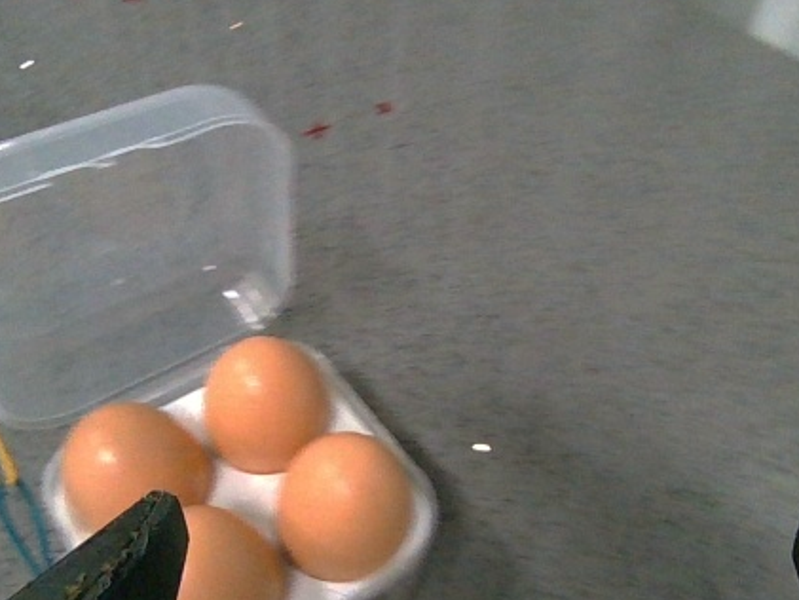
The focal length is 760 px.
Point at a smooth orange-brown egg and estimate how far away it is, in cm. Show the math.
Location: (130, 450)
Endpoints: (63, 478), (196, 442)
Size in the image = sqrt((196 - 63)^2 + (478 - 442)^2) = 138 px
Physical size: about 3.8 cm
Depth = focal length * physical size / size in the image = 760 * 3.8 / 138 = 20.9 cm
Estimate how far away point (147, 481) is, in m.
0.216
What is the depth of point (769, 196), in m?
0.403
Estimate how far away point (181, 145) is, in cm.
18.7
